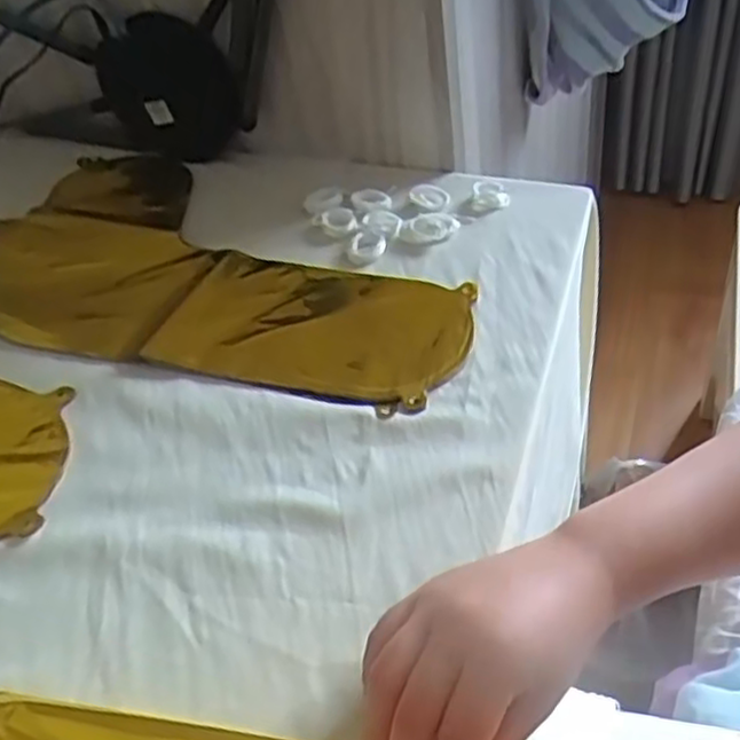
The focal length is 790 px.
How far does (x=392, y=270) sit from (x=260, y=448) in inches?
7.36

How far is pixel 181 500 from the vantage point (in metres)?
0.48

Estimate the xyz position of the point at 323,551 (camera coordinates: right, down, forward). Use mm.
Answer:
(-23, 101, 438)

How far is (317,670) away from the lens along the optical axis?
0.39 m

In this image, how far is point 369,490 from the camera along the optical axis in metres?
0.46

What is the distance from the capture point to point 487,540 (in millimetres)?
428

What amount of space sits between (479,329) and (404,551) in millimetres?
184

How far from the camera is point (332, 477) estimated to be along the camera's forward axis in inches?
18.80

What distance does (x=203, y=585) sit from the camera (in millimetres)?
436

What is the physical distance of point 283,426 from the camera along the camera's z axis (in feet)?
1.68

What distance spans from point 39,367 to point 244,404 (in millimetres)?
152

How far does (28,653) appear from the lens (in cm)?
42.2

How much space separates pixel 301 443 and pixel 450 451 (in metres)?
0.09

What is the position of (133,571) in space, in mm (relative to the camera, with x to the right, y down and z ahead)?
(-123, 111, 450)

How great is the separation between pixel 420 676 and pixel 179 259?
42.8cm

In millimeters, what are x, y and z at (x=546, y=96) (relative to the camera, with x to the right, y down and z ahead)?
(230, -341, 1014)

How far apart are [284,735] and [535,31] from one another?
82.0cm

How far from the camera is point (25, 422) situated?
1.797 ft
